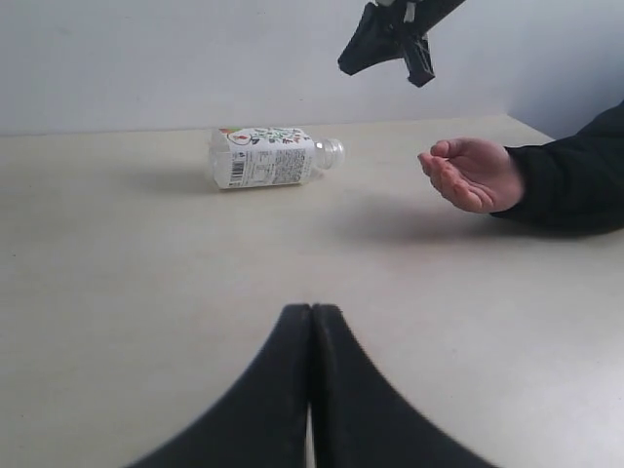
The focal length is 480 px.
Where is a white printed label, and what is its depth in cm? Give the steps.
Position in the image: (269, 156)
Endpoints: (267, 128), (270, 185)
Size in pixels = √((270 − 267)² + (185 − 128)²) = 57 px
Physical size ≈ 6.9 cm
Distance from the camera = focal length × physical size / size in pixels = 480 × 6.9 / 57 = 58.1 cm
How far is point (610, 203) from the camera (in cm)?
58.0
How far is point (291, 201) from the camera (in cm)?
57.3
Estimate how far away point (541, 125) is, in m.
1.12
